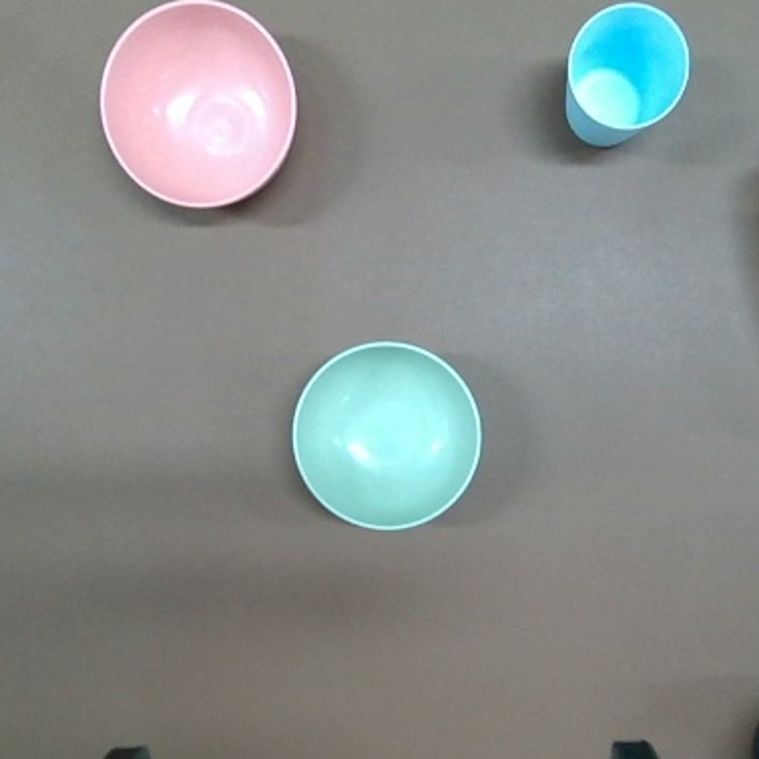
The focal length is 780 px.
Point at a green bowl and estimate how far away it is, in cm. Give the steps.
Pixel: (384, 418)
Edge pixels: (320, 369), (452, 502)
Apparent size = √((452 − 320)² + (502 − 369)²) = 187 px
True size ≈ 13.9 cm
Distance = focal length × true size ÷ apparent size = 780 × 13.9 ÷ 187 = 58.0 cm
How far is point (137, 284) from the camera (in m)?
0.598
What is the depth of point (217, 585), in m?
0.633
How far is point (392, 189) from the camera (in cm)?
58.5
